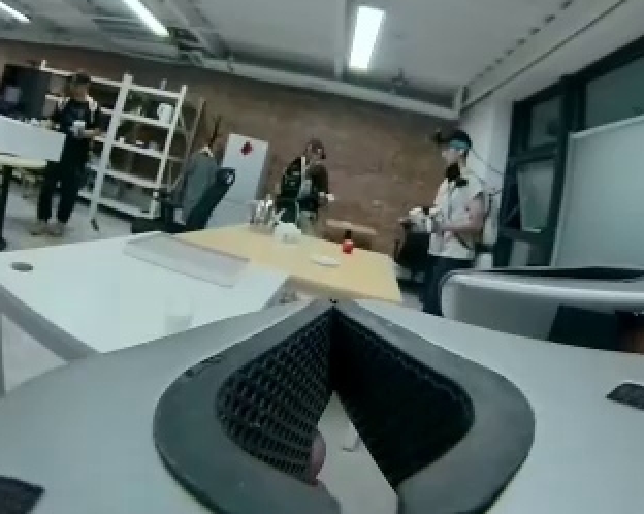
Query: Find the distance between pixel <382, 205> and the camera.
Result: 433.0 cm.
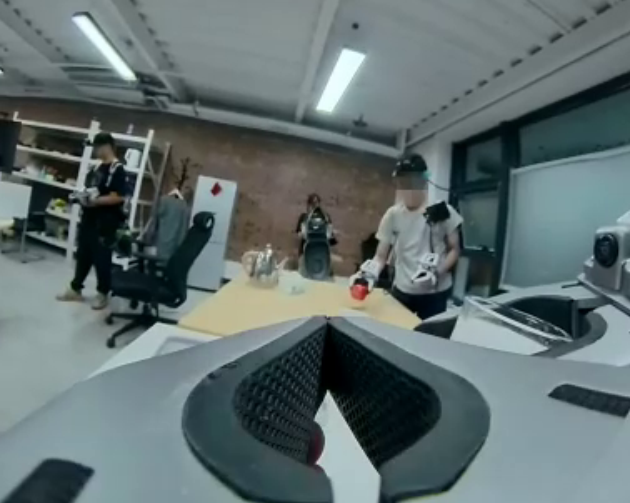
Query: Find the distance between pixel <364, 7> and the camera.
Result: 133.8 cm.
